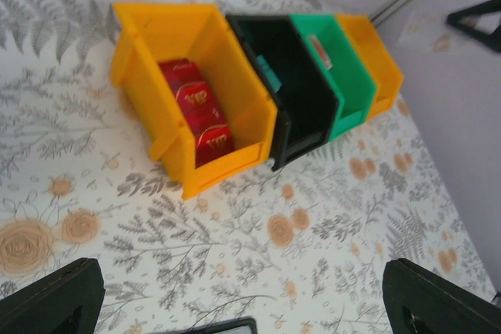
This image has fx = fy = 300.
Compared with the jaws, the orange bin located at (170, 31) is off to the left.
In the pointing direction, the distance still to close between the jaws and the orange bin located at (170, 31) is 27.5 cm.
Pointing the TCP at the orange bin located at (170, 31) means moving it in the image up.
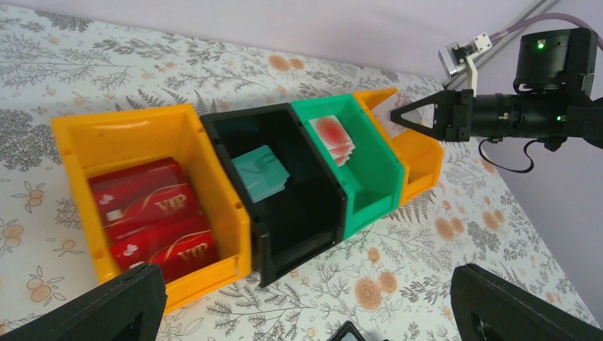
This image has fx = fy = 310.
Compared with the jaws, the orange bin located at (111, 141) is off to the left.
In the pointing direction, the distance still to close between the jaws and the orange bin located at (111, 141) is 20.4 cm.
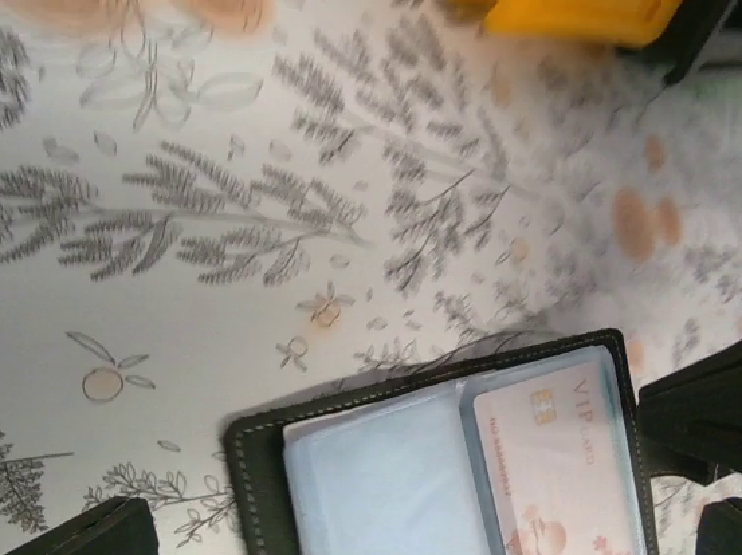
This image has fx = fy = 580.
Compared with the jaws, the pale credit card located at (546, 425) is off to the right.
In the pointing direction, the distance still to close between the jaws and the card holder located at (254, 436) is 5.4 cm.
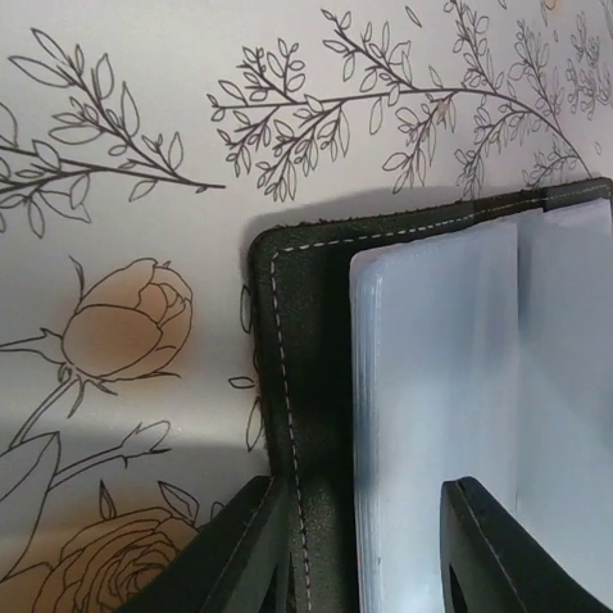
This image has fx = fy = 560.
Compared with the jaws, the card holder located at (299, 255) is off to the left.
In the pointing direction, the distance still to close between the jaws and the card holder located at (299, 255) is 1.7 cm.
